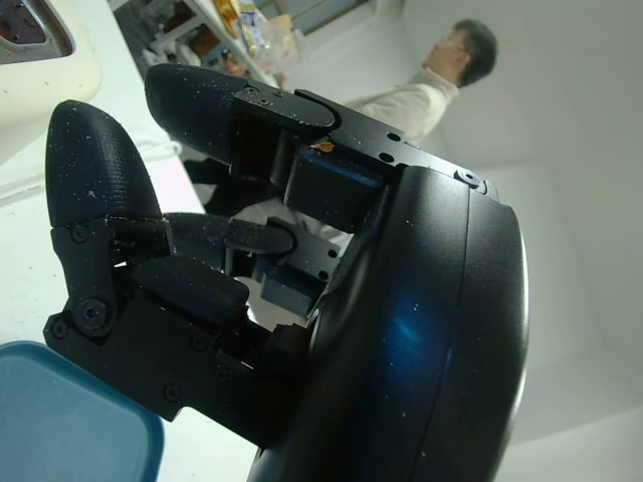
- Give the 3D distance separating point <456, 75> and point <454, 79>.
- The real-world distance between point <456, 75> and point <454, 79> is approximately 1.4 centimeters.
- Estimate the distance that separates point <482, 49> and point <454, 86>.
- The distance of point <482, 49> from point <454, 86> is about 14.4 centimeters.
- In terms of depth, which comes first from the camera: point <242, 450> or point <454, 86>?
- Of point <454, 86> and point <242, 450>, the one nearer the lens is point <242, 450>.
